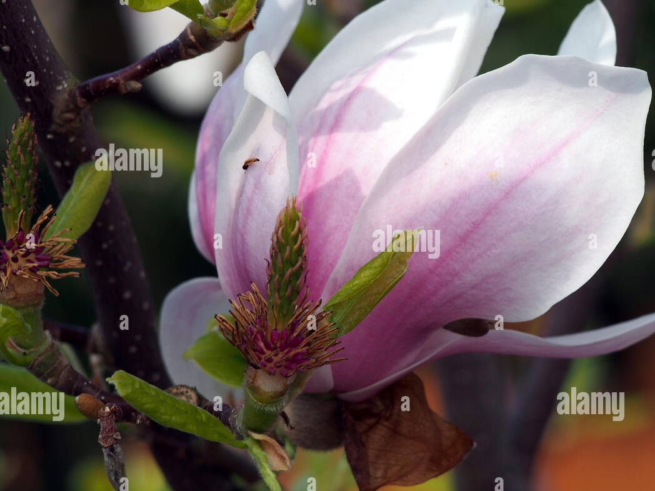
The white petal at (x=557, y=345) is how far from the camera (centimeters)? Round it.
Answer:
Approximately 28 centimeters.
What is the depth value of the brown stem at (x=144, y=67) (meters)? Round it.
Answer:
0.27 meters, roughly.
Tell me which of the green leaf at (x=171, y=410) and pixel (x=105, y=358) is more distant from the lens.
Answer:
Pixel (x=105, y=358) is further away.
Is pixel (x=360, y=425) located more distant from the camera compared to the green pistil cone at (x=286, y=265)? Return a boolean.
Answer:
True
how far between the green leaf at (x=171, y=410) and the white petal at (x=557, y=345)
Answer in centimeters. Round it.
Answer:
That's roughly 8 centimeters.
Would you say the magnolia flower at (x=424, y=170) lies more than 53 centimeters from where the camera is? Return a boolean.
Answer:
False
